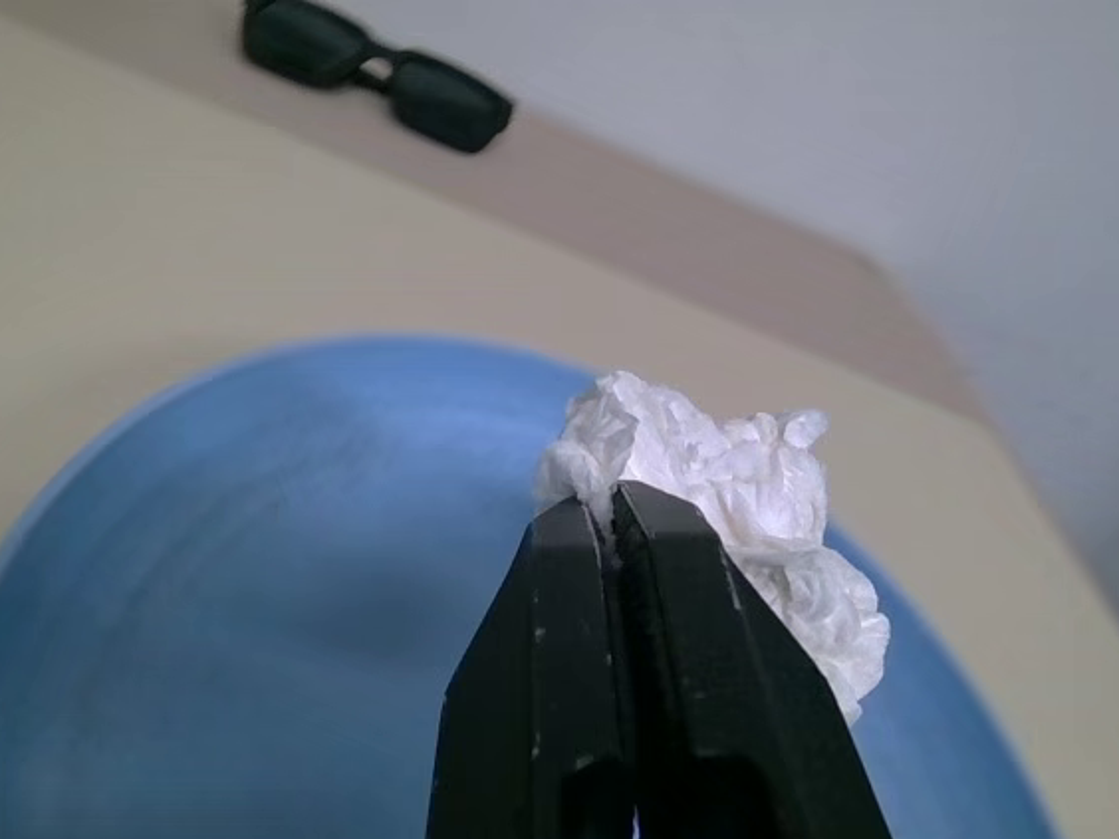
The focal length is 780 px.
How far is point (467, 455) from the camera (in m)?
0.201
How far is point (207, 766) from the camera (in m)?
0.129
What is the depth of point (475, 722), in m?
0.062
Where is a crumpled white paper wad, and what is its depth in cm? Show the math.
Position in the image: (739, 486)
Edges: (587, 395), (878, 598)
Apparent size = √((878 − 587)² + (598 − 395)²) = 355 px
True size ≈ 5.2 cm
Depth = focal length × true size / apparent size = 780 × 5.2 / 355 = 11.4 cm
